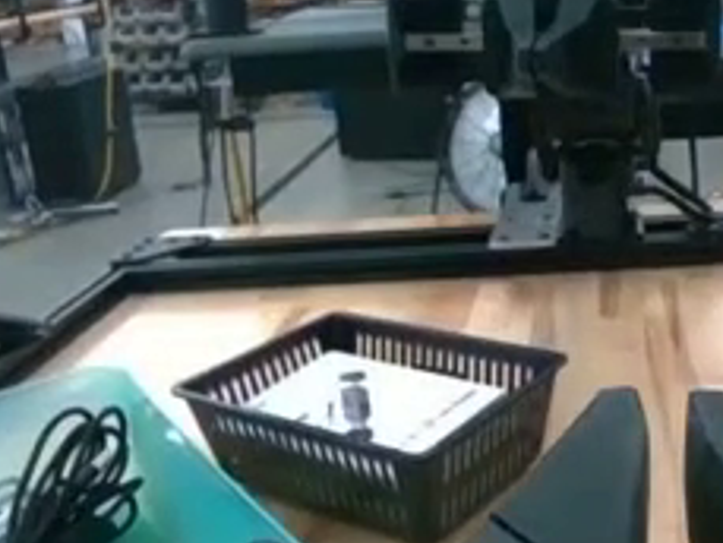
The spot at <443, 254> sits 38.4 in from the camera.
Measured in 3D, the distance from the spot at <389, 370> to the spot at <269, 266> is 15.9 in.
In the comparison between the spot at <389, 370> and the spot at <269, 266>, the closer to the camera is the spot at <389, 370>.
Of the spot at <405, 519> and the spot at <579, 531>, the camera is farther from the spot at <405, 519>.
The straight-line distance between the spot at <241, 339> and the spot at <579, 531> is 33.0 in.
